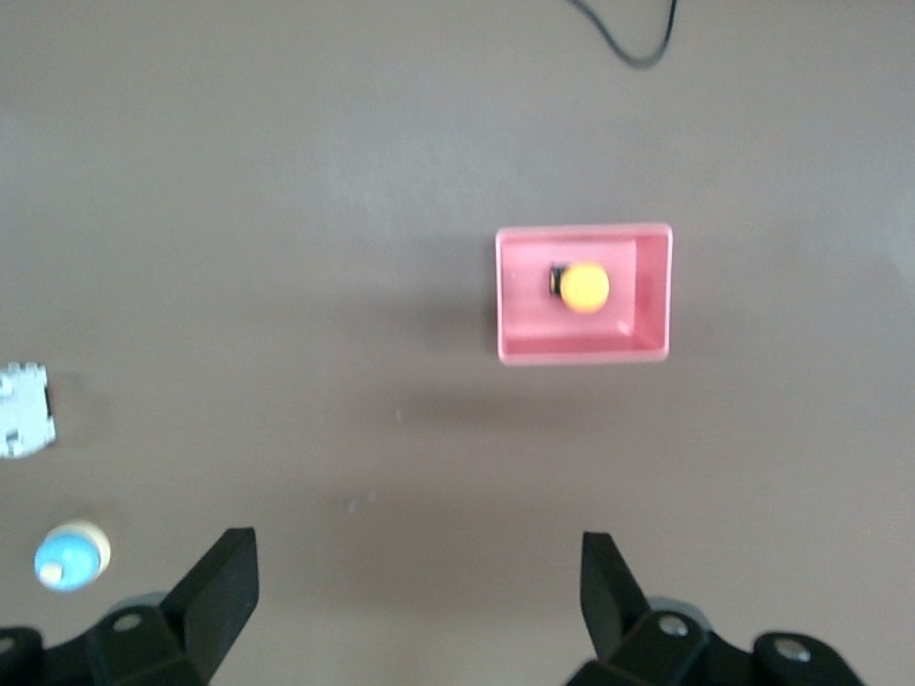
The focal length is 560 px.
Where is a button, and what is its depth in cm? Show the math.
Pixel: (584, 287)
Endpoints: (571, 265), (598, 310)
Apparent size = √((598 − 571)² + (310 − 265)²) = 52 px
Real size ≈ 4.3 cm
Distance from the camera = focal length × real size / apparent size = 560 × 4.3 / 52 = 46.3 cm
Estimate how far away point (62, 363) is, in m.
0.540
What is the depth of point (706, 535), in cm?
57.3
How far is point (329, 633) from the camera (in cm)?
59.5
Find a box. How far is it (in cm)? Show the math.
Pixel: (649, 329)
Endpoints: (497, 296), (670, 293)
Apparent size = √((670 − 497)² + (296 − 293)²) = 173 px
Real size ≈ 15.5 cm
Distance from the camera = focal length × real size / apparent size = 560 × 15.5 / 173 = 50.2 cm
